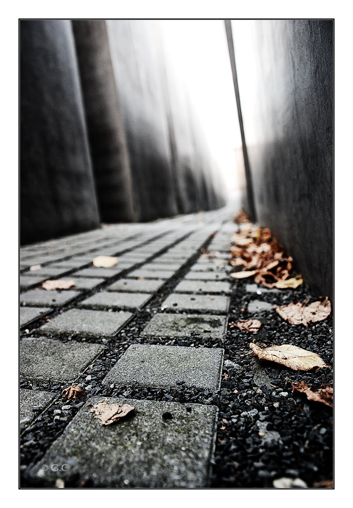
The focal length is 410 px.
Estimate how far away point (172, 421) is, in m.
0.280
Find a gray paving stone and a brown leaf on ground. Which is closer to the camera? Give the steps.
Gray paving stone: pixel (136, 447), depth ≈ 26.0 cm
Brown leaf on ground: pixel (289, 356), depth ≈ 34.5 cm
Depths: 26.0 < 34.5
Closer: gray paving stone
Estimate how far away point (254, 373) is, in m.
0.332
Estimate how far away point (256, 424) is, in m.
0.279
